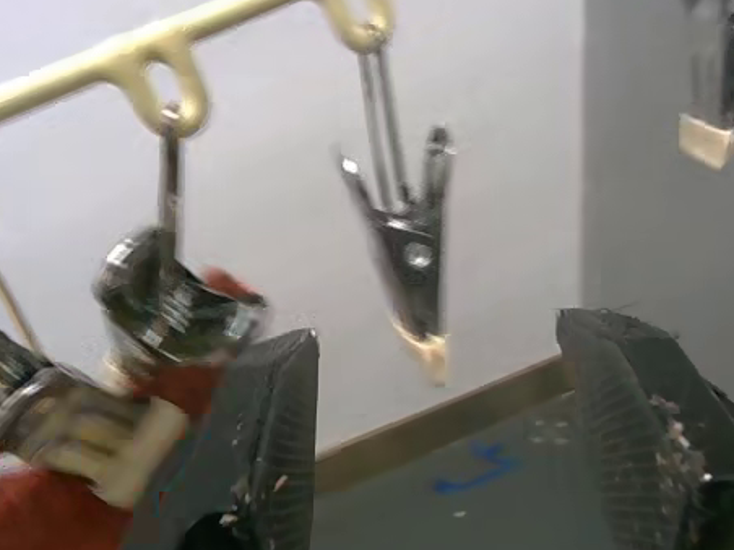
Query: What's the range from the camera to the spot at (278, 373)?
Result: 8.4 centimeters
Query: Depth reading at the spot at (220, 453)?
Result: 7.1 centimeters
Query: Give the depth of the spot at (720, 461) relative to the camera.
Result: 6.3 centimeters
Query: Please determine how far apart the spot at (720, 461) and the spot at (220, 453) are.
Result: 5.4 centimeters
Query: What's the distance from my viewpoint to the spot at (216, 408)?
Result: 7.9 centimeters
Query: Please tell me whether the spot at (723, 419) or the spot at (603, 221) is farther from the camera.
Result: the spot at (603, 221)
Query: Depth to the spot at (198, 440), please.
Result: 7.4 centimeters
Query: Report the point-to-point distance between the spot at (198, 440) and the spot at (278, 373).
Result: 1.4 centimeters
